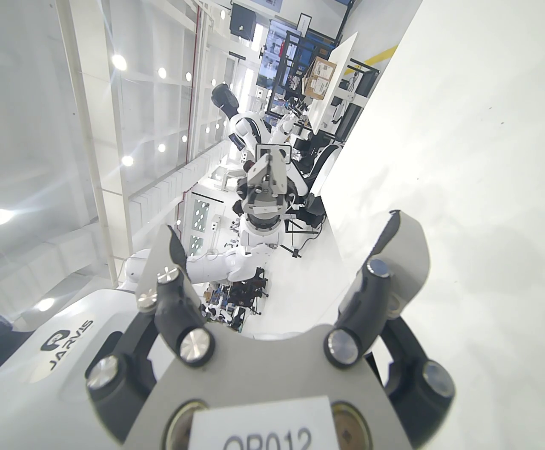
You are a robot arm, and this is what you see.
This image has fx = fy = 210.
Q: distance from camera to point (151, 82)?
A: 3936 millimeters
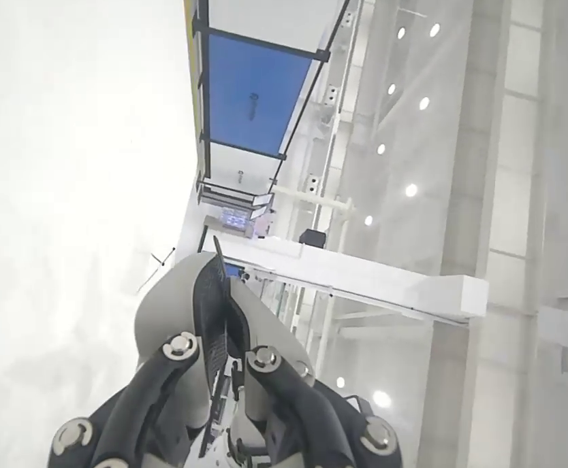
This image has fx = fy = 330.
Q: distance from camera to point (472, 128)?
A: 5113 millimeters
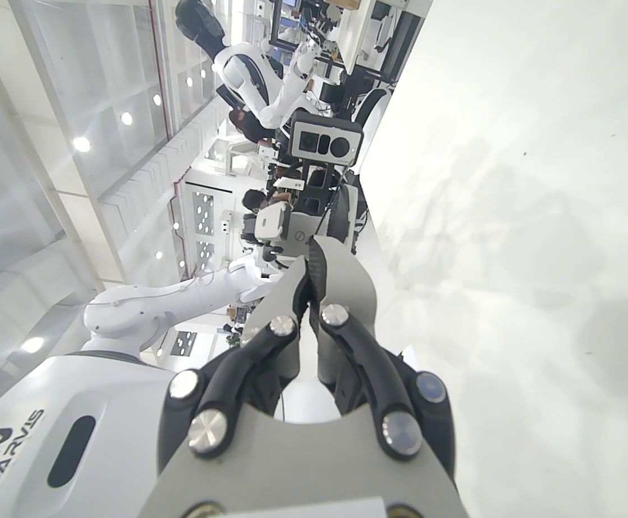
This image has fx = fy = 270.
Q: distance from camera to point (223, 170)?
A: 5896 millimeters
